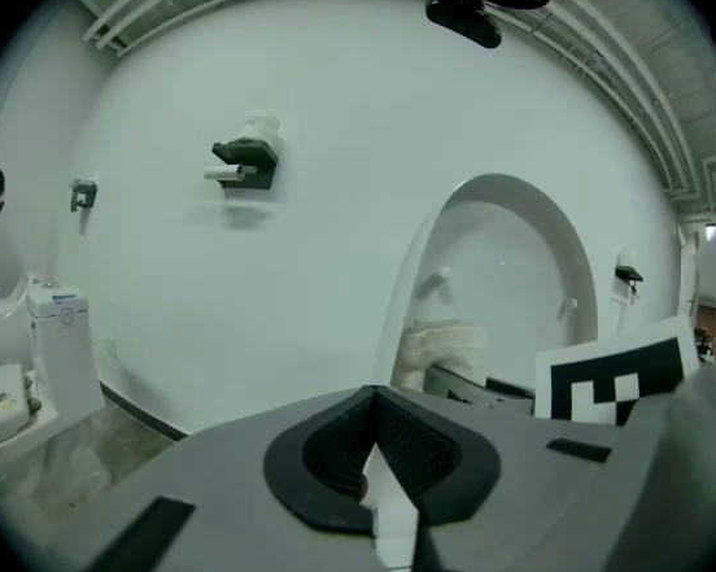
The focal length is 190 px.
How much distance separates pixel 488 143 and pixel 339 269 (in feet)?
2.139

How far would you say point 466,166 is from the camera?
50.1cm

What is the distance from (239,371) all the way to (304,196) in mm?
550

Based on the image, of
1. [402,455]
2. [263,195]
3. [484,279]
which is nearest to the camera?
[402,455]

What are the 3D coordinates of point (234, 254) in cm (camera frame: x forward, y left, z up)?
(50.9, 35.2, 9.1)

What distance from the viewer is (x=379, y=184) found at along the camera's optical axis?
1.651ft

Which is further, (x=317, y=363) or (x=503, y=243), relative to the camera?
(x=317, y=363)

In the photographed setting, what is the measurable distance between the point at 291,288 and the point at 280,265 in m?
0.069

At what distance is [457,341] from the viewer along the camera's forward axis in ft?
0.523

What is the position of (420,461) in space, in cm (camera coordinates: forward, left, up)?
(6.2, -2.6, -7.4)

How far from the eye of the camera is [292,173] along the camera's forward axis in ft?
1.640

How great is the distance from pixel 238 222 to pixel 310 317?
34.3 cm

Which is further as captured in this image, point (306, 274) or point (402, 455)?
point (306, 274)

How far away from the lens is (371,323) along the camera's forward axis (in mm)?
519

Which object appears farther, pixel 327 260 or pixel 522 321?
pixel 327 260

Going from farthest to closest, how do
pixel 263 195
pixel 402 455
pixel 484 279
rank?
pixel 263 195 > pixel 484 279 > pixel 402 455

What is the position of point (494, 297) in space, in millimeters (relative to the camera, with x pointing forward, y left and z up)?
(225, -181, -14)

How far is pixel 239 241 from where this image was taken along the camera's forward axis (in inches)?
19.97

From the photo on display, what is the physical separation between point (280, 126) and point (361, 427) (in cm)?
73.6

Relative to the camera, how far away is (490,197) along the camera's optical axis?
9.09 inches

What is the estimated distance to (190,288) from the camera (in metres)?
0.512

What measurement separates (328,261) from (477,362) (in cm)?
42.6

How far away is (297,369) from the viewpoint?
0.524 meters
